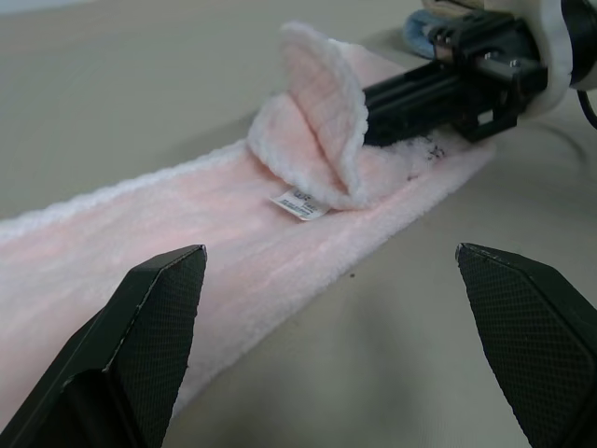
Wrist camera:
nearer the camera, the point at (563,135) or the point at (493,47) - The point at (493,47)
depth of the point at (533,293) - 71 mm
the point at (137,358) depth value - 64 mm
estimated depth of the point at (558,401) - 63 mm
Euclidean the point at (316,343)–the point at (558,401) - 83 mm
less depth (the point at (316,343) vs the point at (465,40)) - The point at (316,343)
